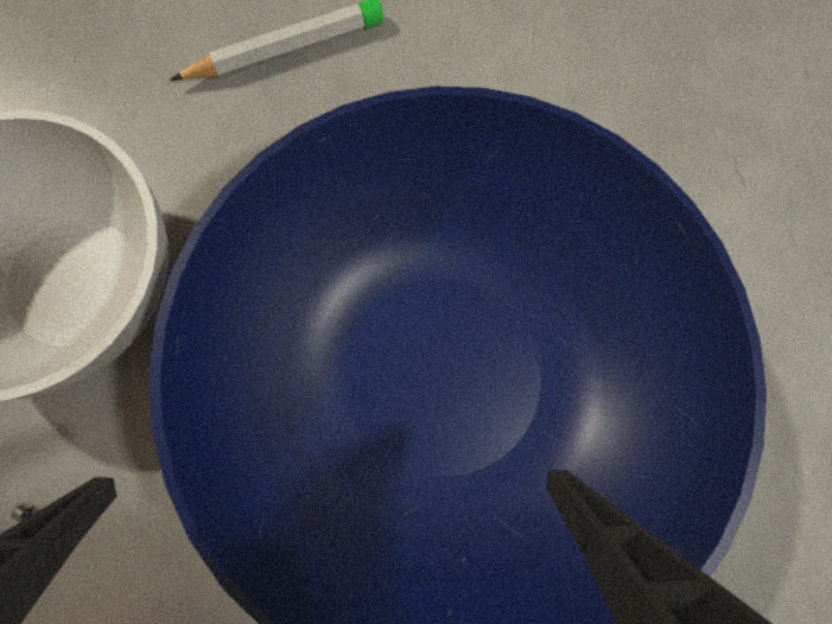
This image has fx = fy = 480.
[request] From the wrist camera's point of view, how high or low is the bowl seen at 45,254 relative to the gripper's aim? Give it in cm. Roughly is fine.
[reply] Moving 4 centimetres up aligns it.
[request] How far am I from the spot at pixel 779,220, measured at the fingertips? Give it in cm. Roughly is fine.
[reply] About 21 centimetres straight-line.
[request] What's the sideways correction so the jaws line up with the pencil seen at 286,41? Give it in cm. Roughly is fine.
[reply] Best guess: 3 centimetres to the left.
